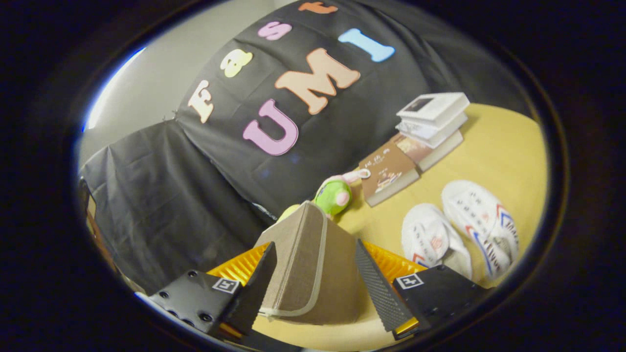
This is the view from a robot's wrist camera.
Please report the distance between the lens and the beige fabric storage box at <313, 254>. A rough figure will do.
22 cm
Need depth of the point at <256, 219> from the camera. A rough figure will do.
102 cm
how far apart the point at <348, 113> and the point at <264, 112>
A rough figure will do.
47 cm
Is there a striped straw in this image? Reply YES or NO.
NO
